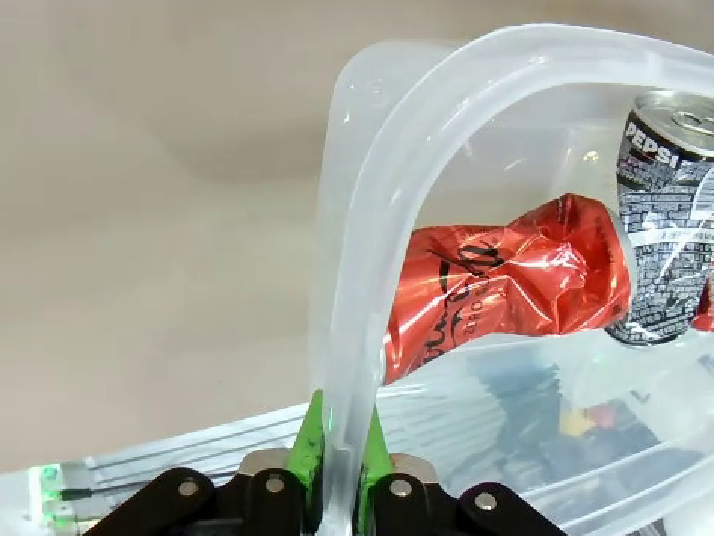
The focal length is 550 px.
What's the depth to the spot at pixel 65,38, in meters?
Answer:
Somewhere near 0.203 m.
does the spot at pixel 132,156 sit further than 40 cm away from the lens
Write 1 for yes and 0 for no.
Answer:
0
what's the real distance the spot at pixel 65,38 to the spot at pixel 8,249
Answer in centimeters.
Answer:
About 11.4 cm apart.
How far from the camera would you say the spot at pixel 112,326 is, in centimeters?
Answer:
29.6 cm, roughly.
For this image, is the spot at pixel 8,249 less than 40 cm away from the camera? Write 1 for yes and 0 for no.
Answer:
1
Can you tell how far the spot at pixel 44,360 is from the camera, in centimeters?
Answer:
Depth: 28.8 cm.
